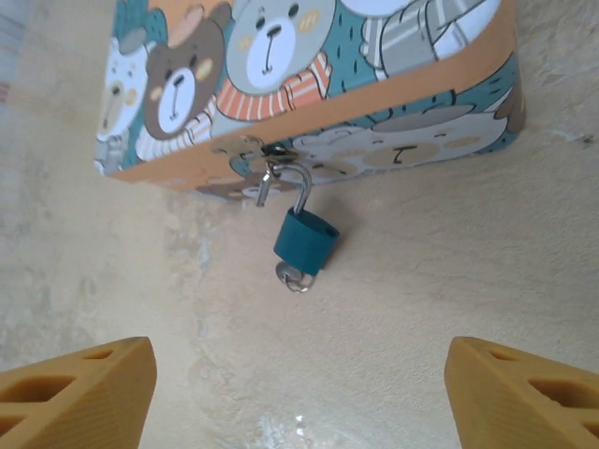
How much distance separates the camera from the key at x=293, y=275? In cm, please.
18.3 cm.

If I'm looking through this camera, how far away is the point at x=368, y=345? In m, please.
0.155 m.

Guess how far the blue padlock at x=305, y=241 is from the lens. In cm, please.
16.0 cm.

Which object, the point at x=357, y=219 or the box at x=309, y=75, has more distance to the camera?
The point at x=357, y=219.

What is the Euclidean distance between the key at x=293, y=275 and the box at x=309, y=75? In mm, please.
105 mm.

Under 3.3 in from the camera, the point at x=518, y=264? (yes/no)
No.

